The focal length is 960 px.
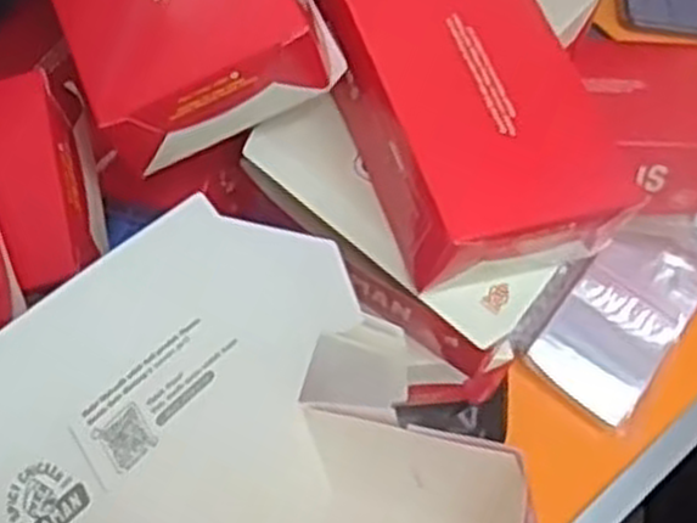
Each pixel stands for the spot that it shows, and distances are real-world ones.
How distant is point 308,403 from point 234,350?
5.4cm

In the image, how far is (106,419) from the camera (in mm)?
399

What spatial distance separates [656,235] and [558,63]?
0.235 metres

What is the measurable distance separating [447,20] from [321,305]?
166 millimetres

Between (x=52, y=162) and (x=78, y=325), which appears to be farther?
(x=52, y=162)

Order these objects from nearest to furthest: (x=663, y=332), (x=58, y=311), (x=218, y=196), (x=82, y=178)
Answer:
(x=58, y=311) → (x=82, y=178) → (x=218, y=196) → (x=663, y=332)

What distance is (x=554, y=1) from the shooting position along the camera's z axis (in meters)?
0.638

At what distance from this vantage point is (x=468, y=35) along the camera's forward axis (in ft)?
1.678

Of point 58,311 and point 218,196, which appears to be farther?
point 218,196

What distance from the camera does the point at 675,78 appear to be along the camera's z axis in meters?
0.696

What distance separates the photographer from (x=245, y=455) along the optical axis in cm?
45.7

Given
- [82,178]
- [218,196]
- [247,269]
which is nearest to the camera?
[247,269]

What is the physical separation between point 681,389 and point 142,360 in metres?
0.395

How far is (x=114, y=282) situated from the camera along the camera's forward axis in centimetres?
39.8

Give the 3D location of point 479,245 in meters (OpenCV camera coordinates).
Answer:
(0.064, -0.008, 0.485)

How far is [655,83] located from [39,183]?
0.439 meters

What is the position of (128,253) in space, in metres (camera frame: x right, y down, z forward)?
(-0.093, -0.003, 0.402)

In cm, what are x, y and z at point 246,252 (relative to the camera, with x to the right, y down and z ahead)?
(-4.8, -0.4, 45.0)

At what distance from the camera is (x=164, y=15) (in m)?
0.526

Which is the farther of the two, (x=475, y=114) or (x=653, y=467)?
(x=653, y=467)

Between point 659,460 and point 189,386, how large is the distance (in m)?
0.344

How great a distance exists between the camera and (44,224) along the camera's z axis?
45.7 cm

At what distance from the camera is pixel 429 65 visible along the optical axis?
501mm
